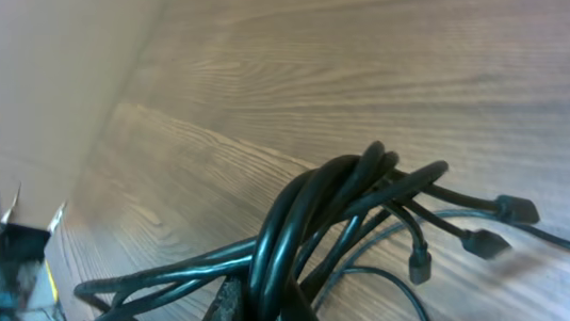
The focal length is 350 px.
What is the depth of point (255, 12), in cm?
59.1
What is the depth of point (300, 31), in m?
0.482
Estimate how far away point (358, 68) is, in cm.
38.6
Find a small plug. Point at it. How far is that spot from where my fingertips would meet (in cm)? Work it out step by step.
Where the fingertips would meet: at (270, 284), depth ~ 9.5 cm
Small plug: at (485, 244), depth ~ 23.7 cm
Ahead = object depth - fingertip depth = 23.7 - 9.5 = 14.2 cm
Right of the fingertips ~ 14.8 cm
Down from the fingertips ~ 2.6 cm
Total distance = sqrt(ahead**2 + right**2 + down**2) = sqrt(14.2**2 + 14.8**2 + 2.6**2) = 20.7 cm
